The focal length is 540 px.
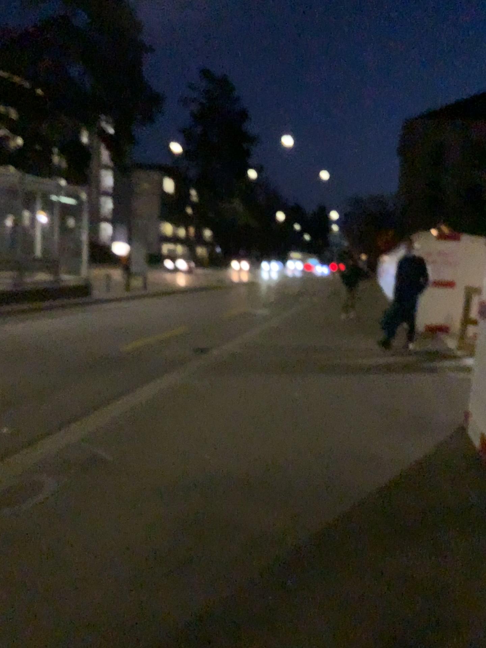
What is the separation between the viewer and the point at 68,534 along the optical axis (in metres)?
2.59

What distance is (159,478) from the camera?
3297 millimetres

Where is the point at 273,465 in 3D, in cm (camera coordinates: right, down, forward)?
(21, 99, 361)

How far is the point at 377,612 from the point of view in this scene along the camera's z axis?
212cm

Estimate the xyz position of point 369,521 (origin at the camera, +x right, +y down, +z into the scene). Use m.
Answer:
(0.67, 1.08, 2.88)

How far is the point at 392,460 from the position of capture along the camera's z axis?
381cm

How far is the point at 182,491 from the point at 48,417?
1924 millimetres

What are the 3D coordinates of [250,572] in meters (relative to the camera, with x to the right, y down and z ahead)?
(0.04, 1.09, 2.33)

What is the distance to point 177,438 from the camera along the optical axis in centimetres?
407

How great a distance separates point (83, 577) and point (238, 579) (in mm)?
638

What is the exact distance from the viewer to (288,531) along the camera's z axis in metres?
2.71

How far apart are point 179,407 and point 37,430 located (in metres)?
1.25

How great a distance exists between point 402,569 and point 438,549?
29 cm

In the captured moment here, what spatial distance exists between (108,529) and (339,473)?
1.55m

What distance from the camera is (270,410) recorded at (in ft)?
16.4

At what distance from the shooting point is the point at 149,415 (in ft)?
15.3

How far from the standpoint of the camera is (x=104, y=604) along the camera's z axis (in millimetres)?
2076
